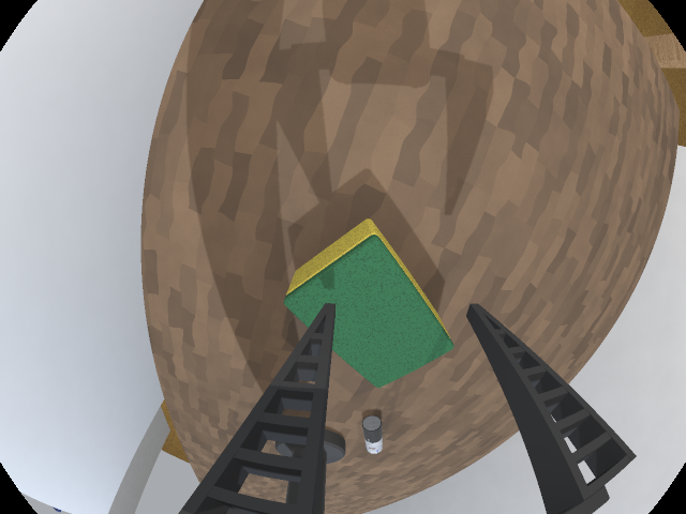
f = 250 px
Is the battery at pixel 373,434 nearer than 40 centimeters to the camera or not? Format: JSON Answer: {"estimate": true}
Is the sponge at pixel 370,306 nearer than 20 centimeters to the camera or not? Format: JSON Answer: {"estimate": true}
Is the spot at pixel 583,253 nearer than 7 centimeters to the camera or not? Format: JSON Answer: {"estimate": false}
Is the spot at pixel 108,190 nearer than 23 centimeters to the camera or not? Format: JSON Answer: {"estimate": false}
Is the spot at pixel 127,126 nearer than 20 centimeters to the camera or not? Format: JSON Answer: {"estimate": false}
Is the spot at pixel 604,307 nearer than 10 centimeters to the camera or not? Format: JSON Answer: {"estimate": false}
